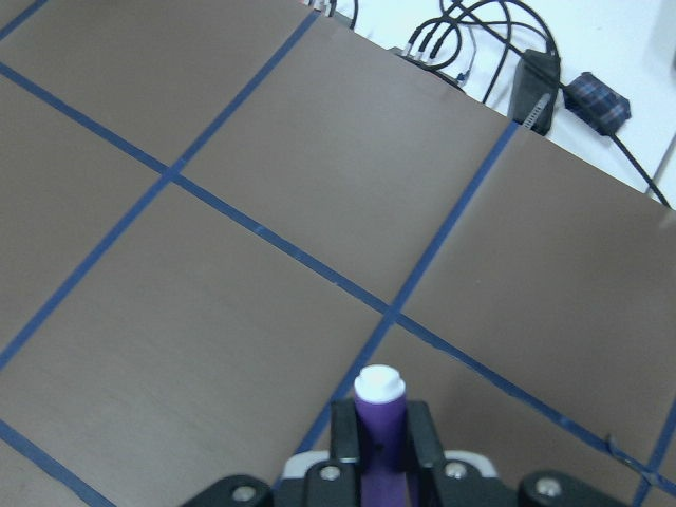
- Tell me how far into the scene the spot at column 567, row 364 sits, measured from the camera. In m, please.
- 0.42 meters.
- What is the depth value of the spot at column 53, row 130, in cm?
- 46 centimeters.
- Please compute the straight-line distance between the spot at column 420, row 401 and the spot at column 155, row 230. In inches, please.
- 14 inches.
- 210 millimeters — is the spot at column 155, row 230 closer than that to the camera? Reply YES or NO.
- NO.
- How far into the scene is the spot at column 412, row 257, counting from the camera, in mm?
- 440 millimeters.
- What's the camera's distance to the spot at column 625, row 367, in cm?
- 42 centimeters.
